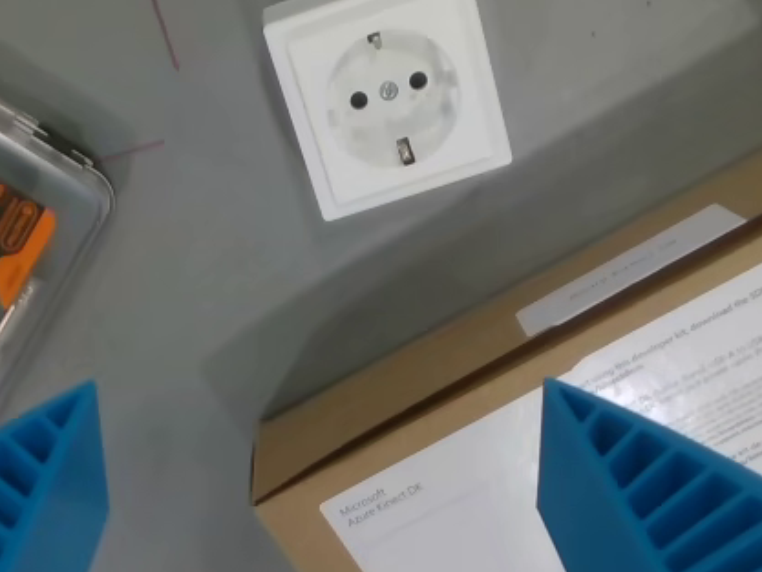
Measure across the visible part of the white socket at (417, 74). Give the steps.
Actual size ≈ 6.0 cm
Opposite edges: (291, 115), (486, 52)
Size in the image = √((486 - 291)² + (115 - 52)²) = 205 px
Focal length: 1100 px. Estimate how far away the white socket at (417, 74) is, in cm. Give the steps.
Distance from the camera = focal length × actual size / size in the image = 1100 × 6.0 / 205 = 32.2 cm
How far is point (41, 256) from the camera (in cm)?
37.4
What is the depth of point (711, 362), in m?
0.351
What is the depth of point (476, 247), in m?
0.399
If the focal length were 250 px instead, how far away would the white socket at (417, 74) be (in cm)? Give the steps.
Distance from the camera = focal length × actual size / size in the image = 250 × 6.0 / 205 = 7.3 cm
